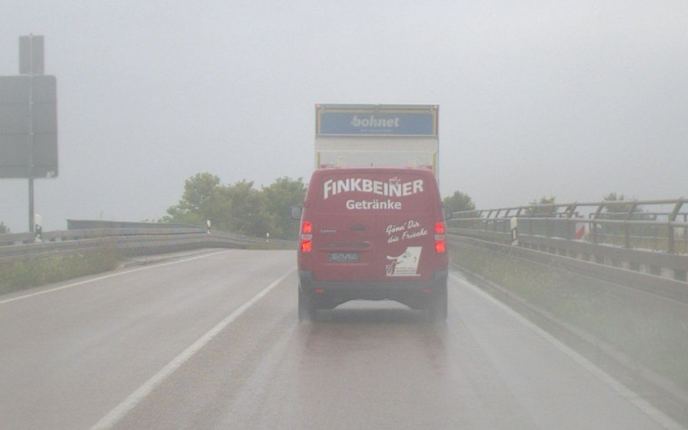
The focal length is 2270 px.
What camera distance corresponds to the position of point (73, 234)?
49.3 m

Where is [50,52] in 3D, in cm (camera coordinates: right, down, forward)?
(-689, -378, 5332)

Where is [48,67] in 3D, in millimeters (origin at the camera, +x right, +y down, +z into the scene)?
(-6935, -3449, 53474)

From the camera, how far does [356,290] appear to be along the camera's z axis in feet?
88.2

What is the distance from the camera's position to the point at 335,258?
27.0m

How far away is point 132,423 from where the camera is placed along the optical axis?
590 inches

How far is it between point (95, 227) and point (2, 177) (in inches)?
122

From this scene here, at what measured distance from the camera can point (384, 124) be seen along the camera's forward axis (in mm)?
45958

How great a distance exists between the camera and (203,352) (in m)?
21.5

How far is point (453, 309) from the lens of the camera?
88.4ft

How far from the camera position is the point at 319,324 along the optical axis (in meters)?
26.4

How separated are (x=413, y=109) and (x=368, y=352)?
24.2 m

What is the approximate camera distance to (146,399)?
16.5 metres

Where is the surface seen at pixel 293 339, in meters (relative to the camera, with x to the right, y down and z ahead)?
(-0.54, 1.30, 23.95)
